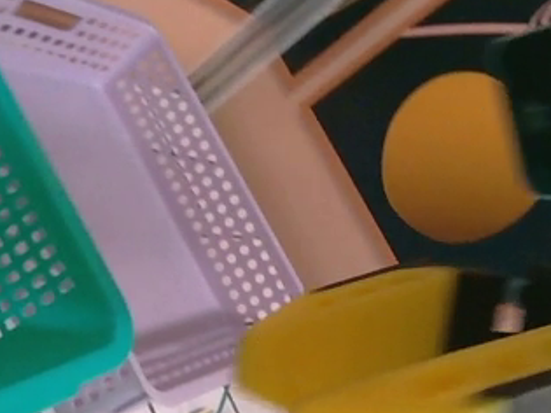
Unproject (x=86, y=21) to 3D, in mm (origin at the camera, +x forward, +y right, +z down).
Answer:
(601, -161, -156)

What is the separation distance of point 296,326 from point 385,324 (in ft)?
0.079

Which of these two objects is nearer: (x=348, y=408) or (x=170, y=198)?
(x=348, y=408)

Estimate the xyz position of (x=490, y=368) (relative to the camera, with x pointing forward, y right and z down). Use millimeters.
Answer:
(123, 38, 29)

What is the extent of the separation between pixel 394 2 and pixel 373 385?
732 mm

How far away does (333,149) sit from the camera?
82.4 cm

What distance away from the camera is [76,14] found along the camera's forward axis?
23.03 inches

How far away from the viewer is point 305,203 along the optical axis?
83.2cm

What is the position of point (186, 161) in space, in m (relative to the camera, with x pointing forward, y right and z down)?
(0.655, -0.084, -0.041)

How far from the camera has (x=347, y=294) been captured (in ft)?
0.612

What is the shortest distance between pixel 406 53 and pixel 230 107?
227 millimetres

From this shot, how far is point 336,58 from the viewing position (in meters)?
0.830

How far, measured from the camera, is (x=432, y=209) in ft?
2.516

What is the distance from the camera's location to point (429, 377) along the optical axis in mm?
125

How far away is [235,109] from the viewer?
88.7 cm

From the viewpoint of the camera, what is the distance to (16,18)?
545 millimetres

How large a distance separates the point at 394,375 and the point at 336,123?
71.0cm

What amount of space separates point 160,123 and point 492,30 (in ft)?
1.169

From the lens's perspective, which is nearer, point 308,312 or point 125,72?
point 308,312

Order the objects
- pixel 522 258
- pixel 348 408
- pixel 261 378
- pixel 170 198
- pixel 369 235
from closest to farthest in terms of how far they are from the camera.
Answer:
1. pixel 348 408
2. pixel 261 378
3. pixel 170 198
4. pixel 522 258
5. pixel 369 235

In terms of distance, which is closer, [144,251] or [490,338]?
[490,338]

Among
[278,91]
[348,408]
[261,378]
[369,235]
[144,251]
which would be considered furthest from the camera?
[278,91]

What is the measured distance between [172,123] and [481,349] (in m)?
0.557
